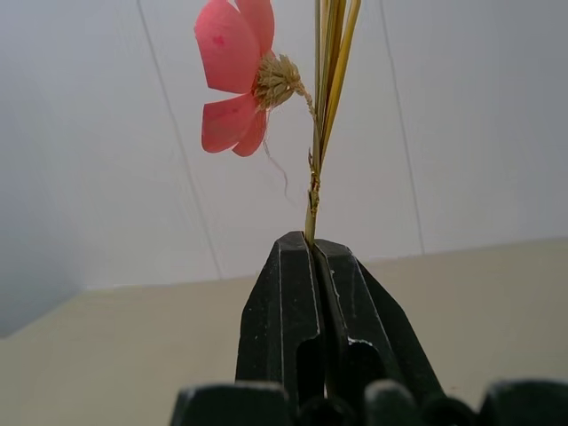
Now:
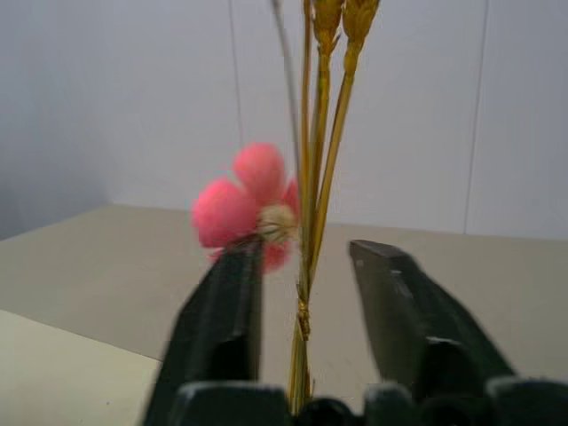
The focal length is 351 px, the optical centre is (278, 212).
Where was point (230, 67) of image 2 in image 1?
[177, 137]
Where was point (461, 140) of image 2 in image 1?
[403, 166]
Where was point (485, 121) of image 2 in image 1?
[419, 145]
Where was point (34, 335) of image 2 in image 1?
out of view
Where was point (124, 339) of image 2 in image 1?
out of view
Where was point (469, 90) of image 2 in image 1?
[399, 120]
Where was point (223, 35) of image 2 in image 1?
[165, 110]
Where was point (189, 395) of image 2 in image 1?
on the gripper
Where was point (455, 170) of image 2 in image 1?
[405, 194]
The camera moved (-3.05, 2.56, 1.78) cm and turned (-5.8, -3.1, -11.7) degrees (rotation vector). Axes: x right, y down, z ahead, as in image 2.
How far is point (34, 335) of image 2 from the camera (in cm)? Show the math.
Match in image 1: out of view, so can't triangulate
Estimated depth ≈ 41.4 cm
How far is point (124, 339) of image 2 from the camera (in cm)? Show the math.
Match in image 1: out of view, so can't triangulate
Estimated depth ≈ 39.5 cm
